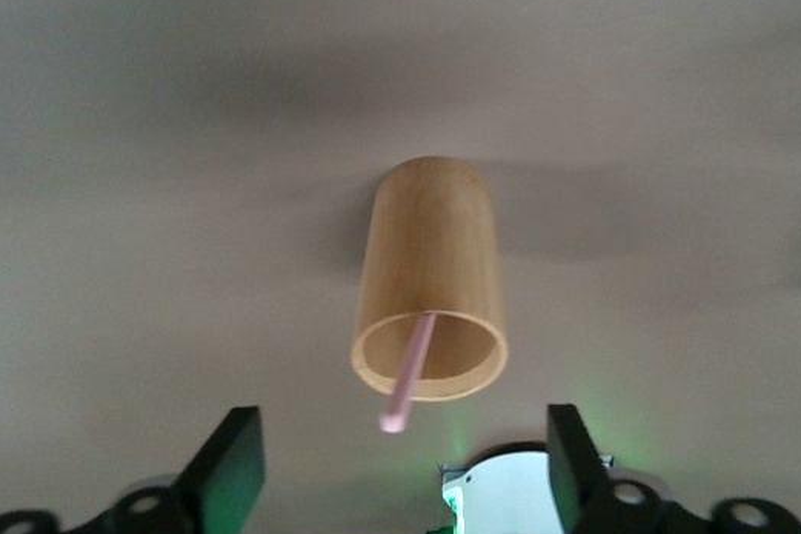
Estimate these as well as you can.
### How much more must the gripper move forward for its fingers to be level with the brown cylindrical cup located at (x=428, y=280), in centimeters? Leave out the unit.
14

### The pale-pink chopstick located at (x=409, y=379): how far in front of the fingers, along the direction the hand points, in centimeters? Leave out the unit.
8

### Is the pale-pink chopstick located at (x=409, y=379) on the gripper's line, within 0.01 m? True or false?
false

